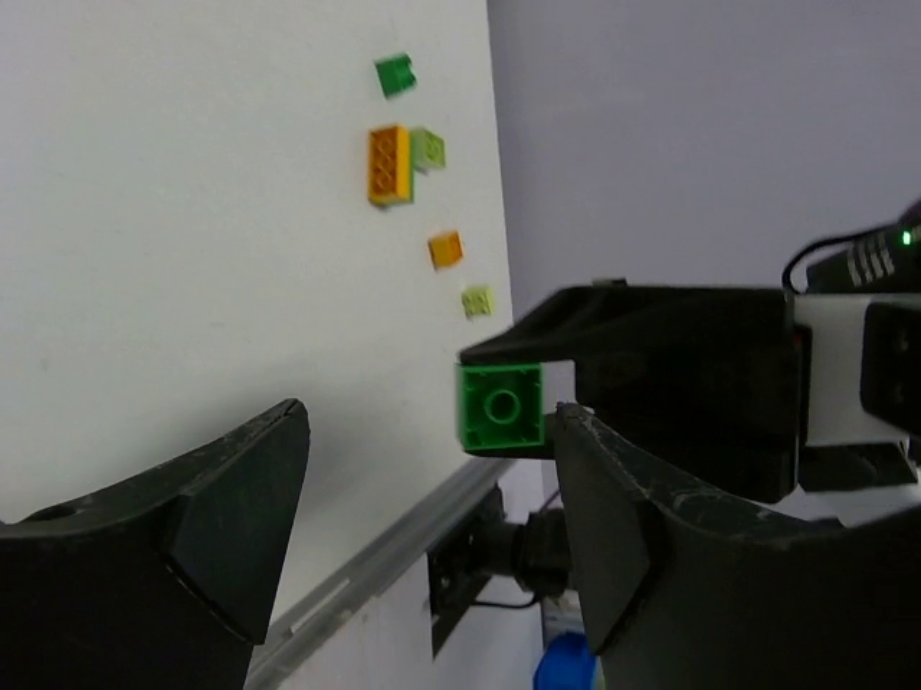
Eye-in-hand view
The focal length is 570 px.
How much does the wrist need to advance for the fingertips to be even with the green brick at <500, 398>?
Approx. 4.3 centimeters

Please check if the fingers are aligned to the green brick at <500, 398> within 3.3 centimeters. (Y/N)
N

